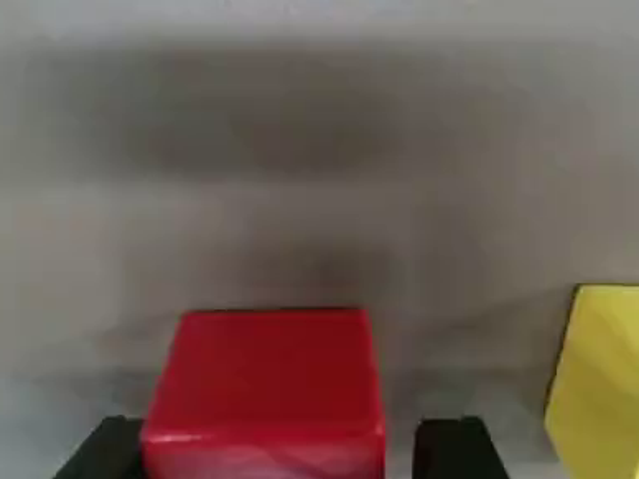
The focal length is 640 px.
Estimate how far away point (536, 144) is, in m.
0.154
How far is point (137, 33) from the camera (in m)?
0.139
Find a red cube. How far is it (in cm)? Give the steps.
Position in the image: (264, 423)
Endpoints: (144, 451), (382, 451)
Size in pixels = 382 − 144 = 238 px
Actual size ≈ 4.6 cm
Depth = focal length × actual size / size in pixels = 640 × 4.6 / 238 = 12.4 cm
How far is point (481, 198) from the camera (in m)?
0.159
